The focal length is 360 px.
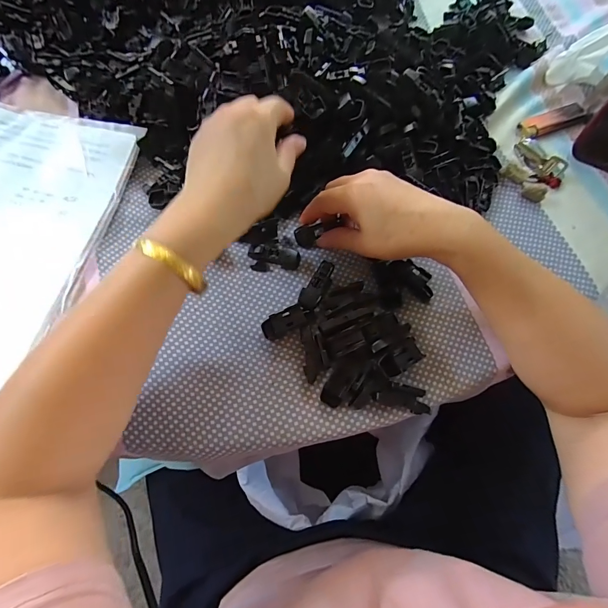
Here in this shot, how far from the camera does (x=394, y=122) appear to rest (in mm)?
341

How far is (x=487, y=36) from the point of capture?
0.422 m

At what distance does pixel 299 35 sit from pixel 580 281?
0.354 m

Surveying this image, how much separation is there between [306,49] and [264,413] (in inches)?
13.31

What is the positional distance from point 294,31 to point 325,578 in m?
0.498

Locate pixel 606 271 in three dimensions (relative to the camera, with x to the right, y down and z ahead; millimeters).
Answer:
(279, -30, 331)

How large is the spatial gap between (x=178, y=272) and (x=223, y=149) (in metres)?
0.088

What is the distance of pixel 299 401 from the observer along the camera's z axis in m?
0.291

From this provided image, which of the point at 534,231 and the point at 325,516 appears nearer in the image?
the point at 534,231

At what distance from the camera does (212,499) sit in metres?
0.456

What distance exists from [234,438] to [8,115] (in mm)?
404

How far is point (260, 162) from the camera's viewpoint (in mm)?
237

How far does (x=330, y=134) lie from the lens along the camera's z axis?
1.115ft

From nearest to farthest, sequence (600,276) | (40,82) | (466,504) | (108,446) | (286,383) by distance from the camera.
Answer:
1. (108,446)
2. (286,383)
3. (600,276)
4. (40,82)
5. (466,504)

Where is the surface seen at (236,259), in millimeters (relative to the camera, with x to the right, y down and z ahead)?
(-63, -42, 332)

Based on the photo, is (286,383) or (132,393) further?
(286,383)

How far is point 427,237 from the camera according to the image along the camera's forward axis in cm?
25.6

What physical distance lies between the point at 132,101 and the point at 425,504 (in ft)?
2.217

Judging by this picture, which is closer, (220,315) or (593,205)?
(220,315)

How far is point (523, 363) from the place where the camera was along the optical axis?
0.951ft

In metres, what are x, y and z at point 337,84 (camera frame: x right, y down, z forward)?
(0.031, -0.206, 0.337)

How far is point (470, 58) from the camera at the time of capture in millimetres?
413

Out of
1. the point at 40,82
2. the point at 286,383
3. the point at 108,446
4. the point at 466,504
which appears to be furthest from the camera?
the point at 466,504
